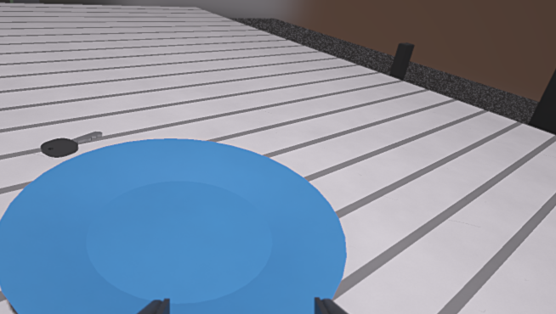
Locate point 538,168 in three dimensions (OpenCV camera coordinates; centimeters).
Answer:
(26.9, 1.1, 42.5)

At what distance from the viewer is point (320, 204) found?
0.265 metres

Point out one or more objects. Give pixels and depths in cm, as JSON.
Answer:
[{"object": "plate", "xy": [172, 242], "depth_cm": 22.7}, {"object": "key", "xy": [65, 145], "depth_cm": 30.1}]

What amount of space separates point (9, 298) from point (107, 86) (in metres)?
0.315

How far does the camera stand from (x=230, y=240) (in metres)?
0.237

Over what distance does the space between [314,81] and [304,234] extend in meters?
0.372

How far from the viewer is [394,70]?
1878mm

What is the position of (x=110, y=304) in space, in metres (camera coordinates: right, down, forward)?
(-0.077, 0.068, 0.177)

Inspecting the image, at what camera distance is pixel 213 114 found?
16.15 inches

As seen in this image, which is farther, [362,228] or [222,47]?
[222,47]

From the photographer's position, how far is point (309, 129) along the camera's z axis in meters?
0.418

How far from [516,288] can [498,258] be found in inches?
1.07

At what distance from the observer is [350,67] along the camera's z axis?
27.14 inches

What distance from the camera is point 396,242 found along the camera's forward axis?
0.272 meters

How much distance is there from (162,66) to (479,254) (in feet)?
1.420

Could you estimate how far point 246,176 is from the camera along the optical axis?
292 millimetres
